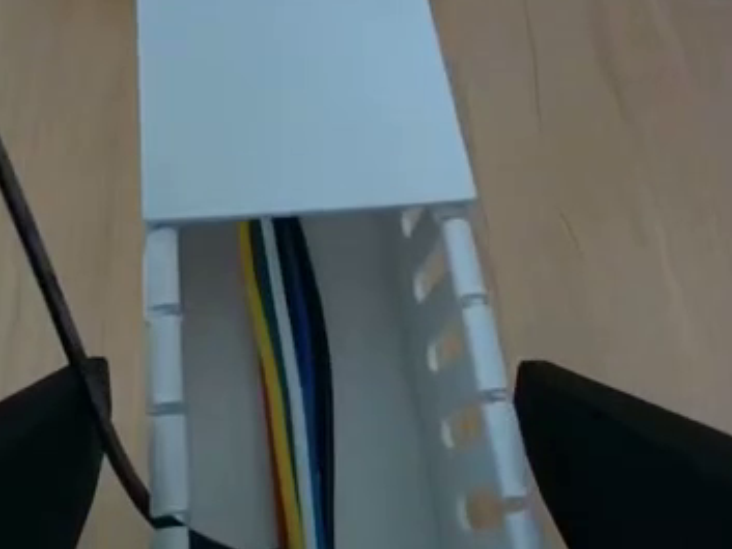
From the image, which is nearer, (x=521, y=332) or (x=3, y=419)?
(x=3, y=419)

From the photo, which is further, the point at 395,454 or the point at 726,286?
the point at 726,286

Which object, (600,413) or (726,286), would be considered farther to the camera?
(726,286)

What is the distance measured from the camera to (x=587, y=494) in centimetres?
9.5

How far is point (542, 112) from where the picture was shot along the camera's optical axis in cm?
17.5

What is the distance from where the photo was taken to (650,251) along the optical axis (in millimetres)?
165

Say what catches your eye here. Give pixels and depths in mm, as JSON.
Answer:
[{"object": "white slotted plastic duct", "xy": [392, 388], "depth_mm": 137}]

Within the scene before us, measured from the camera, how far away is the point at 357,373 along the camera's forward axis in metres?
0.137

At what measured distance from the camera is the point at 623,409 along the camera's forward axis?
0.091 metres

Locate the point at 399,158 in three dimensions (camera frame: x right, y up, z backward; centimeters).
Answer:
(0.5, 1.8, -10.4)

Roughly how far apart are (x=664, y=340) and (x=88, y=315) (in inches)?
4.91

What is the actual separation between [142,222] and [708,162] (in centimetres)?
13.8

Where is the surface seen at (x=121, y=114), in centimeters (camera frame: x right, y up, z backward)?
(-5.9, 3.9, -15.6)

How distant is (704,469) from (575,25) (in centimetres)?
14.4

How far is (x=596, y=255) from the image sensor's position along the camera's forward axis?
162 mm

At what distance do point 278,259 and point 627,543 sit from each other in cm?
7.4

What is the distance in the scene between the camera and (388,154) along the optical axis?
104mm

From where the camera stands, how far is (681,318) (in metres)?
0.159
